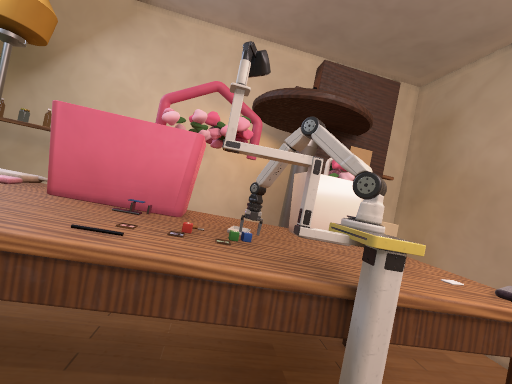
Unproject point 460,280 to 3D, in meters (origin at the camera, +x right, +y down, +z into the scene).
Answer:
(0.991, 0.429, 1.256)

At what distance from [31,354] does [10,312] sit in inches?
20.32

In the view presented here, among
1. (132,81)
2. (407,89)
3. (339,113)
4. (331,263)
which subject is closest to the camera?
(331,263)

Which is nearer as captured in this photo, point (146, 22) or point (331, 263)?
point (331, 263)

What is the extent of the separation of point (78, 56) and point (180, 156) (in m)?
2.948

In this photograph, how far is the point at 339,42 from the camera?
3337 millimetres

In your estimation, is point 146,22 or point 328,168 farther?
point 146,22

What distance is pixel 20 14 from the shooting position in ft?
7.206

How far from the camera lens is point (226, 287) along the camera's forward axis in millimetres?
745

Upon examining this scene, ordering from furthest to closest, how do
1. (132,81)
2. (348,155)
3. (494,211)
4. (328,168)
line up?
(132,81)
(494,211)
(328,168)
(348,155)

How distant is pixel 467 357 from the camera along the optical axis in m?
2.339

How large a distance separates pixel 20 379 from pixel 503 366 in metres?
3.529

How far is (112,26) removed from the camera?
3273mm

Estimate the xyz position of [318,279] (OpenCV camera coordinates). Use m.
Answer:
(0.188, 0.263, 0.779)

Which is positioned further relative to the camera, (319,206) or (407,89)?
(407,89)

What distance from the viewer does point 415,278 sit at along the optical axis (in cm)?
108.3

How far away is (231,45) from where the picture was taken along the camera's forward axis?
11.563 ft

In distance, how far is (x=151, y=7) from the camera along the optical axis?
3345 mm

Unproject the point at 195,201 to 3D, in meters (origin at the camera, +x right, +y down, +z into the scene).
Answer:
(-0.815, 0.128, 3.489)

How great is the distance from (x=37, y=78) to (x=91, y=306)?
3.716 m

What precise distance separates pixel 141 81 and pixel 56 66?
0.990 metres

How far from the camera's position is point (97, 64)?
325.4 cm

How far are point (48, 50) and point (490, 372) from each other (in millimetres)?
5612
